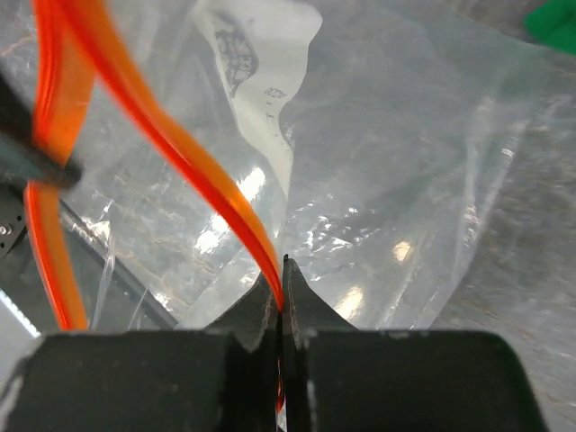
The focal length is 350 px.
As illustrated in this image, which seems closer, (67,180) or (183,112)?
(67,180)

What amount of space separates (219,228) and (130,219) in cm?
9.5

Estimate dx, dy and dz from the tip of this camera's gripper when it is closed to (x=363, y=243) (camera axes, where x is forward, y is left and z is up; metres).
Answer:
(0.138, -0.064, -0.001)

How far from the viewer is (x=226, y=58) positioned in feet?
0.986

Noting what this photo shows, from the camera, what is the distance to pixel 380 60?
269 mm

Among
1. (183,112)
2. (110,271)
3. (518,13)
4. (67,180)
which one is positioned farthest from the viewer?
(110,271)

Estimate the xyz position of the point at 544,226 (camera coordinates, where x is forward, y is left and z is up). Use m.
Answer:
(0.252, -0.187, -0.007)

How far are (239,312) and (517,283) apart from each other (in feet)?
0.830

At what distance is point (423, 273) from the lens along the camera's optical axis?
0.277 metres

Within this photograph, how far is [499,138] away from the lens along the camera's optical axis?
0.833ft

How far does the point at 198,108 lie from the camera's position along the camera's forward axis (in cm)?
31.2

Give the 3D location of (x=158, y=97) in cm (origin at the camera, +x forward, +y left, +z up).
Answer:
(32.0, 11.7, 10.9)

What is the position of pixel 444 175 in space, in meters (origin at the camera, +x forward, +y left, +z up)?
(0.266, -0.120, 0.031)

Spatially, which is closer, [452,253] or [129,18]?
[452,253]

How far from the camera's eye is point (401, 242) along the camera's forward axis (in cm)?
27.9

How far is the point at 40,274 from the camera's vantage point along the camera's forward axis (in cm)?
37.5

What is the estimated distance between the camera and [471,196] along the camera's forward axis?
263 millimetres

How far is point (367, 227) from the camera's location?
0.285 m

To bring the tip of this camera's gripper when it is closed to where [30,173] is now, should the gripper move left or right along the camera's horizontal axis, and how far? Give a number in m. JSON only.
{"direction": "left", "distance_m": 0.097}

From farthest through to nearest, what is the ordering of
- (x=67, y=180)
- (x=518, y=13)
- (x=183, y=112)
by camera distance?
(x=183, y=112)
(x=518, y=13)
(x=67, y=180)

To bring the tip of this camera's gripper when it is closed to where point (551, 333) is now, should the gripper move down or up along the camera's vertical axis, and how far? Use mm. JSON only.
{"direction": "down", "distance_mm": 66}

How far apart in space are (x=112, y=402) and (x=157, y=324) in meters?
0.348

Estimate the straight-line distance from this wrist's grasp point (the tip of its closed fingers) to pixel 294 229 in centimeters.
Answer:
15.2

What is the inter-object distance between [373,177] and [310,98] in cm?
8.2

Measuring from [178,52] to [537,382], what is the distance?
1.305 feet

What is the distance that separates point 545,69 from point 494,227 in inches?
4.51

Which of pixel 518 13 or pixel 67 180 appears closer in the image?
pixel 67 180
